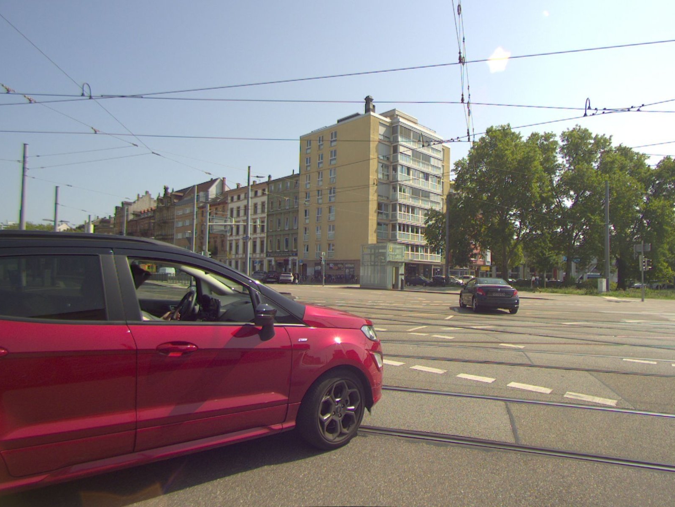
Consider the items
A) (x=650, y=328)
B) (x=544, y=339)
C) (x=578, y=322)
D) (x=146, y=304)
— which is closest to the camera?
(x=146, y=304)

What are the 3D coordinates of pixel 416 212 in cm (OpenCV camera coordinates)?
(1196, -599, 6231)

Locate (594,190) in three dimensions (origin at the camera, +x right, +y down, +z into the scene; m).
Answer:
(29.38, -6.91, 46.52)

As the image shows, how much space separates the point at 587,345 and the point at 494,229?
44.7 m

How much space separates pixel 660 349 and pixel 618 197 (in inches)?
1828

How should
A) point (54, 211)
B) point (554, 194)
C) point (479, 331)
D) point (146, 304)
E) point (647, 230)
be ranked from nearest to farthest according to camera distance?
point (146, 304) < point (479, 331) < point (54, 211) < point (647, 230) < point (554, 194)

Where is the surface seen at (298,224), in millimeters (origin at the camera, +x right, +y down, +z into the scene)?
(-6327, -4576, 67672)

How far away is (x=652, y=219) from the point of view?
47635mm

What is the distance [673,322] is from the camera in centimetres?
1260

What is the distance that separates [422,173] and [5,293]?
211ft

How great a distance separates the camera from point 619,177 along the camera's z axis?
47.2 m

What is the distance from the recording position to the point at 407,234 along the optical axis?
199 feet

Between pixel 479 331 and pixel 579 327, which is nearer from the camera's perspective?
pixel 479 331

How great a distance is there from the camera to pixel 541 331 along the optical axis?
403 inches

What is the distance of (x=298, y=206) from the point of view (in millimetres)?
67725

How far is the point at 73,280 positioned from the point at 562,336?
31.3 feet

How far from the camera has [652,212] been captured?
48.6 metres

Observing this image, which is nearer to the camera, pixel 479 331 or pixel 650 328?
pixel 479 331

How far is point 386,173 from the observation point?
5992cm

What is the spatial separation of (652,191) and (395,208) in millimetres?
32868

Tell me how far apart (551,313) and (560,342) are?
7.29m

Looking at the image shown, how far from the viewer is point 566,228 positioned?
4978 cm
